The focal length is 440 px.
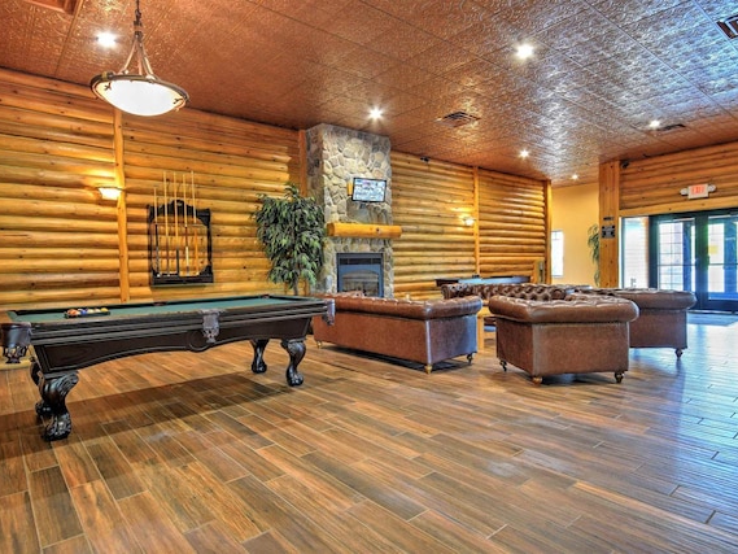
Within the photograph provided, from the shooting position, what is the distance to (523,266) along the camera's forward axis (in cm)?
1204

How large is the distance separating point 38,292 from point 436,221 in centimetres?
740

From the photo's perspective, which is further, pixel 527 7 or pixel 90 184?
pixel 90 184

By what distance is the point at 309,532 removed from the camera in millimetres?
1897

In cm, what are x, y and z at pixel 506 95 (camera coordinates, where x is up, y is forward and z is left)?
(256, 628, -193)

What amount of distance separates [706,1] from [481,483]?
15.4ft

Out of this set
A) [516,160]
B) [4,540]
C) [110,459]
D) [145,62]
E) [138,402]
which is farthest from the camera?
[516,160]

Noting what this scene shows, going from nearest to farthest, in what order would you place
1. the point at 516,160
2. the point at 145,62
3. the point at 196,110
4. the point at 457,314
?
the point at 145,62 → the point at 457,314 → the point at 196,110 → the point at 516,160

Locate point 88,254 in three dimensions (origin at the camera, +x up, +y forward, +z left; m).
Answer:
(0.28, 5.59, 3.61)

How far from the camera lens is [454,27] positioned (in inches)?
173

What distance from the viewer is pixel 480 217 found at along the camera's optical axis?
10981mm

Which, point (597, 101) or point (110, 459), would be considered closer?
point (110, 459)

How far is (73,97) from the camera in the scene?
5457 mm

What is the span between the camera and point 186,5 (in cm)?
387

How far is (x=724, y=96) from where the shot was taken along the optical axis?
655 centimetres

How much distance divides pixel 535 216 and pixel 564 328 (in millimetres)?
9030

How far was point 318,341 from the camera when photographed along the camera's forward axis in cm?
617

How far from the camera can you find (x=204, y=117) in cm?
656

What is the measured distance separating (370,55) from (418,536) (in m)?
4.71

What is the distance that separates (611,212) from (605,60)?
240 inches

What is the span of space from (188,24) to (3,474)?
156 inches

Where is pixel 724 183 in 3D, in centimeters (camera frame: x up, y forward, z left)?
(187, 905, -713)

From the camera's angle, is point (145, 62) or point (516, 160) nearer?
point (145, 62)
